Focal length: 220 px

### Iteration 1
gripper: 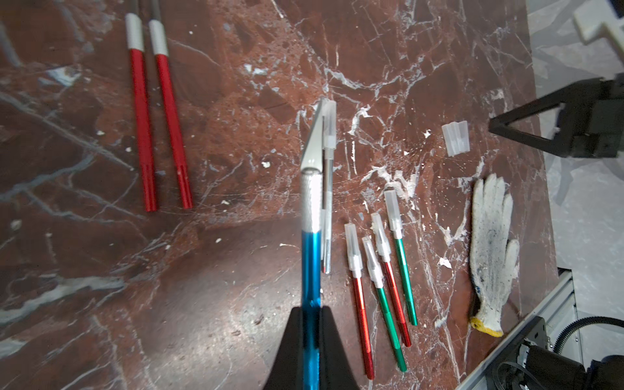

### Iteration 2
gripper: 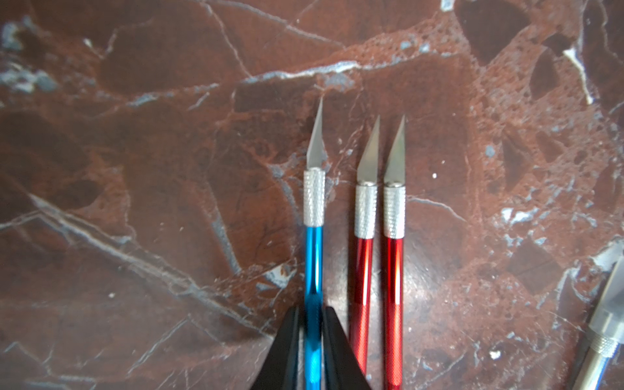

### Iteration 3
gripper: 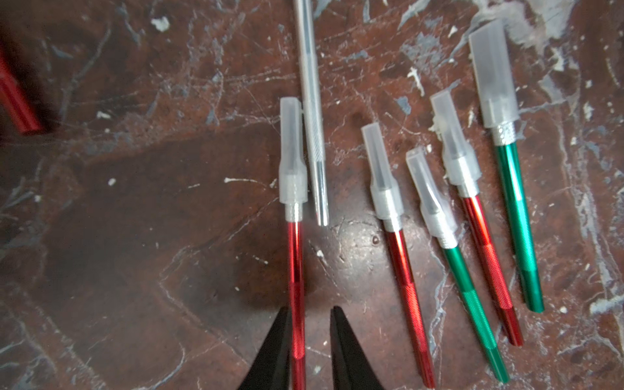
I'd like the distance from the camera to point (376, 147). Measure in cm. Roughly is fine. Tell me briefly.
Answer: Measured from the camera, point (376, 147) is 9 centimetres away.
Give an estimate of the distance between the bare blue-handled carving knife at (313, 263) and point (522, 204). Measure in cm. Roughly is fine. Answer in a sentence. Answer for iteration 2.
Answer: The real-world distance between the bare blue-handled carving knife at (313, 263) and point (522, 204) is approximately 10 centimetres.
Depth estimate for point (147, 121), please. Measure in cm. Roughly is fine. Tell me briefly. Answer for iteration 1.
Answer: The camera's distance to point (147, 121) comes out to 14 centimetres.
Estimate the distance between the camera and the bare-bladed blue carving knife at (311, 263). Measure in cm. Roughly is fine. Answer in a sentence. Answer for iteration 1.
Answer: From the lens, the bare-bladed blue carving knife at (311, 263) is about 8 centimetres away.
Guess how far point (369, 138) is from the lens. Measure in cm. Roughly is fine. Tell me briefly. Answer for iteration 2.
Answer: The distance between the lens and point (369, 138) is 9 centimetres.
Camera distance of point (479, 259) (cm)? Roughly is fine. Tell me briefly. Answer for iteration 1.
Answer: The camera depth at point (479, 259) is 31 centimetres.
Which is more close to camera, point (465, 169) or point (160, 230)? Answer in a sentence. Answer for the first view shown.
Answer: Of point (160, 230) and point (465, 169), the one nearer the lens is point (160, 230).
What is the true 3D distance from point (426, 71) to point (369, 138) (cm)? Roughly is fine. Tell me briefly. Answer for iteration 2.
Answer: The straight-line distance between point (426, 71) and point (369, 138) is 3 centimetres.
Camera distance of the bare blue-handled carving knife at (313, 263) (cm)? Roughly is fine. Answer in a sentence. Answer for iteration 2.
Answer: The camera depth at the bare blue-handled carving knife at (313, 263) is 9 centimetres.
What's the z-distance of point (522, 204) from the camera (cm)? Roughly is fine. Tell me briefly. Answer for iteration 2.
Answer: The camera is separated from point (522, 204) by 10 centimetres.
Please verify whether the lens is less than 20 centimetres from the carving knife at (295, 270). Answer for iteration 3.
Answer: Yep.
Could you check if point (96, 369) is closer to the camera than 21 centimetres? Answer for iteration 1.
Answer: Yep.
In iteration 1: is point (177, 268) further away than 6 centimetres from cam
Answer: Yep.
